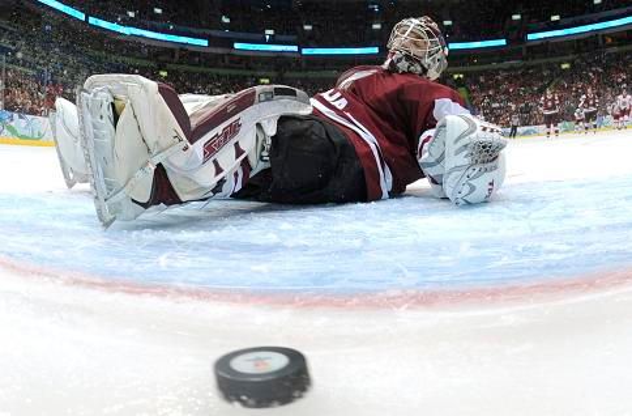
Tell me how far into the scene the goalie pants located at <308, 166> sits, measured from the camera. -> Approx. 2.90 m
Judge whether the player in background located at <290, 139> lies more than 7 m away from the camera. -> No
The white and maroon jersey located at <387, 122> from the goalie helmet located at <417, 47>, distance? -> Approx. 0.34 m
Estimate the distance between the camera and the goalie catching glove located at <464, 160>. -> Approx. 2.83 m
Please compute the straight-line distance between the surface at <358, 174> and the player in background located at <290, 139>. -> Approx. 0.30 m
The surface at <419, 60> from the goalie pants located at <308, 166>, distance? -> Approx. 0.71 m
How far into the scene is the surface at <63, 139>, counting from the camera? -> Approx. 3.29 m
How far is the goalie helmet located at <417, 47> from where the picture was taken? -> Approx. 3.26 m
